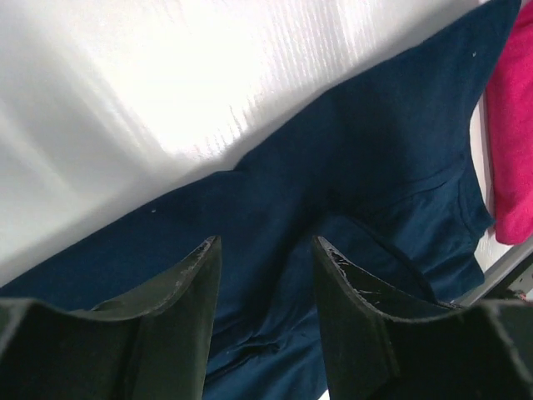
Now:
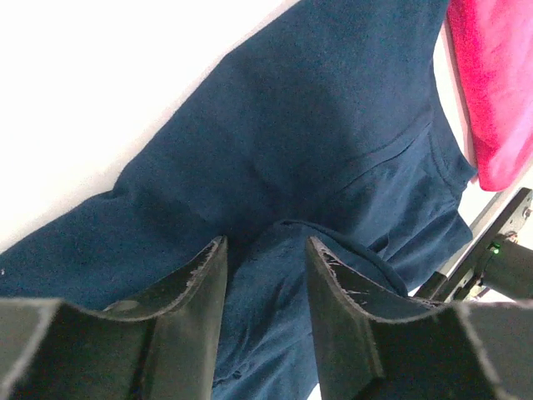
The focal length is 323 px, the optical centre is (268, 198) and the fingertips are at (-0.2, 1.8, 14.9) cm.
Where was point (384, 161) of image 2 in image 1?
[422, 191]
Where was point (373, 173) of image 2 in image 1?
[412, 199]
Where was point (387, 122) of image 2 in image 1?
[431, 160]
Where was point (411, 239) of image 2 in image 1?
[432, 269]
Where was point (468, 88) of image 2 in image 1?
[496, 149]
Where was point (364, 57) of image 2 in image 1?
[422, 108]
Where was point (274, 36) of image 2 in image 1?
[362, 82]
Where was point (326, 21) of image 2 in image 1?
[401, 77]
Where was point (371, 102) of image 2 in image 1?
[422, 142]
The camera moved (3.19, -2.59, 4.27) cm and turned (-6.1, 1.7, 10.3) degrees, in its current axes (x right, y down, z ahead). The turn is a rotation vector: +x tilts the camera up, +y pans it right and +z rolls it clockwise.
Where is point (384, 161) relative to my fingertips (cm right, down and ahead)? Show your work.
Same point in image 1: (422, 191)
Lens distortion: small
Without the rotation = (422, 191) rotated by (6.1, -1.7, -10.3) degrees = (405, 130)
Shift in y = 130 - 161 = -31 px
Pixels from centre = 130 - 198 = -68 px
Depth = (focal length * move down - pixels from centre * move ahead) / shift = (323 * (-2.59) - (-68) * 4.27) / (-31) = (-836.57 - (-290.36)) / (-31) = -546.21 / (-31) = 17.6 cm
Right of the camera = (x - centre x) * depth / focal length = (384 - 268) * 17.6 / 323 = 6.3 cm
Down from the camera = (y - centre y) * depth / focal length = (161 - 198) * 17.6 / 323 = -2.0 cm
Offset = (right, down, depth) - fingertips = (6.3, -2.0, 17.6) - (-0.2, 1.8, 14.9) = (6.5, -3.8, 2.7) cm
If I closed now, would that point be between the fingertips? no
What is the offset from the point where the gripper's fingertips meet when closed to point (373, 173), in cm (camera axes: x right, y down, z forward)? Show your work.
Same point in image 1: (412, 199)
Lens distortion: small
Without the rotation = (412, 199) rotated by (6.1, -1.7, -10.3) degrees = (397, 140)
Shift in y = 140 - 173 = -33 px
Pixels from centre = 140 - 198 = -58 px
Depth = (focal length * move down - pixels from centre * move ahead) / shift = (323 * (-2.59) - (-58) * 4.27) / (-33) = (-836.57 - (-247.66)) / (-33) = -588.91 / (-33) = 17.8 cm
Right of the camera = (x - centre x) * depth / focal length = (373 - 268) * 17.8 / 323 = 5.8 cm
Down from the camera = (y - centre y) * depth / focal length = (173 - 198) * 17.8 / 323 = -1.4 cm
Offset = (right, down, depth) - fingertips = (5.8, -1.4, 17.8) - (-0.2, 1.8, 14.9) = (6.0, -3.2, 2.9) cm
If I closed now, would that point be between the fingertips? no
